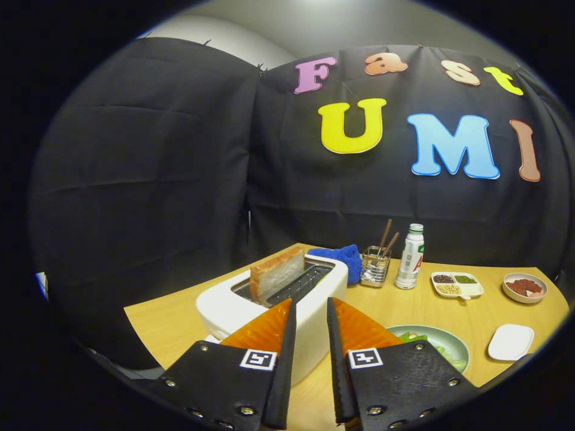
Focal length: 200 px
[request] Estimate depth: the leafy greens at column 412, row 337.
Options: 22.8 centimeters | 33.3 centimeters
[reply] 22.8 centimeters
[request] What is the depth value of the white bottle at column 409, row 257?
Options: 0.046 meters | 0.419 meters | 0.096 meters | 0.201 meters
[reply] 0.419 meters
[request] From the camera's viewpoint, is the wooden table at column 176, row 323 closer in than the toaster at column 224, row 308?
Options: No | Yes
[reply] No
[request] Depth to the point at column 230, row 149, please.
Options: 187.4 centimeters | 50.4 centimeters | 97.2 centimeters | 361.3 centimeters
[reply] 97.2 centimeters
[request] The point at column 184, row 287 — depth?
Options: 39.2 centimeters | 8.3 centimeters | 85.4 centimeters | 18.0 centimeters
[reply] 85.4 centimeters
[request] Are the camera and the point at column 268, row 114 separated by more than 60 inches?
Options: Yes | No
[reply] No
